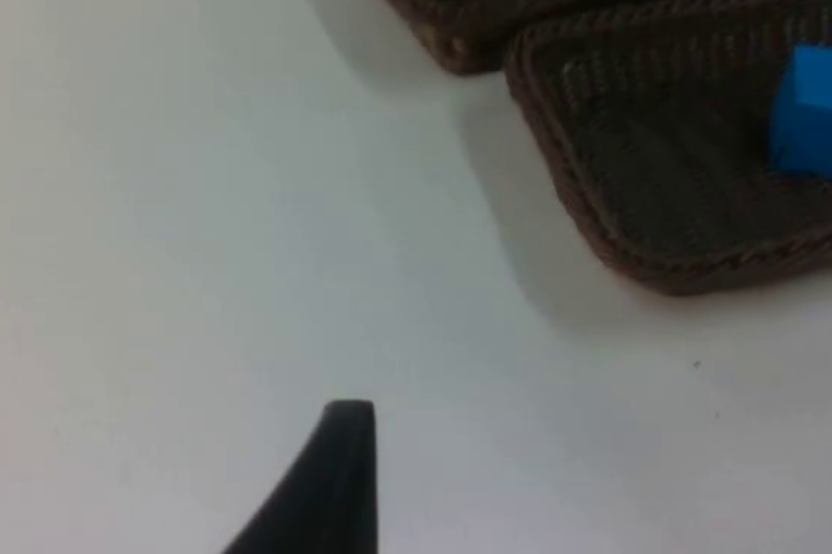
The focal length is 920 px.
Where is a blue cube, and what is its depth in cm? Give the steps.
Pixel: (826, 101)
Endpoints: (822, 175), (831, 49)
Size in the image = sqrt((831 - 822)^2 + (175 - 49)^2) = 126 px
Real size ≈ 6.8 cm
Depth = focal length * real size / size in the image = 920 * 6.8 / 126 = 49.7 cm
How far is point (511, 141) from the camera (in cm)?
55.7
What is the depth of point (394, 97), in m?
0.59
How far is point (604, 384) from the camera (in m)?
0.45
